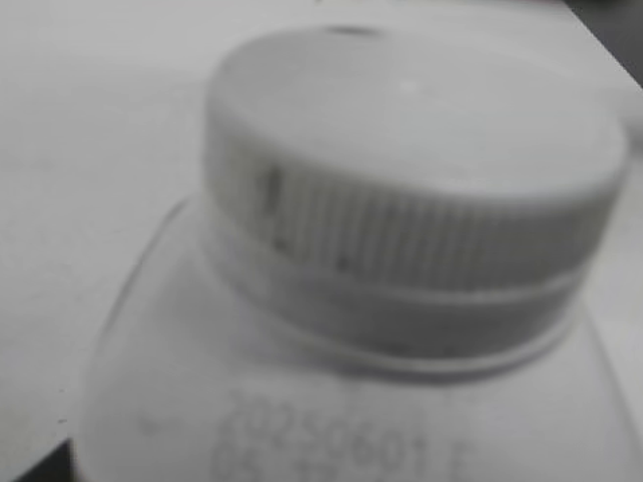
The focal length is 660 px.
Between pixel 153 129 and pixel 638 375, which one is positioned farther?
pixel 153 129

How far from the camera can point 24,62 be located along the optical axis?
0.352 metres

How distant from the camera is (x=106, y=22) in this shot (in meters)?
0.413

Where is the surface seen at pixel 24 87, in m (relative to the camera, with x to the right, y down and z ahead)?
(-0.149, -0.077, 0.330)

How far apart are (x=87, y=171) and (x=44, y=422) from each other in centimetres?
12.8

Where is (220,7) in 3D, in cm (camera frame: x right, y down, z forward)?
(-7.1, -16.5, 46.1)

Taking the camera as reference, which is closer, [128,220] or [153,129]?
[128,220]

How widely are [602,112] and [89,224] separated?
277 mm

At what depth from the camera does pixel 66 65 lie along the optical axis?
357mm

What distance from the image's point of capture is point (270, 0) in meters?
0.485

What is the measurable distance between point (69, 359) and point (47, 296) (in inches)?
1.17

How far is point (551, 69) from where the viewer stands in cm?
44.0

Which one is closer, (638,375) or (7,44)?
(638,375)

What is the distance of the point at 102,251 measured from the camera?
23.7 cm

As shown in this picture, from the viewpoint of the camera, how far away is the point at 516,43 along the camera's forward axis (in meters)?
0.474

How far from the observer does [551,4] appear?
56.6cm

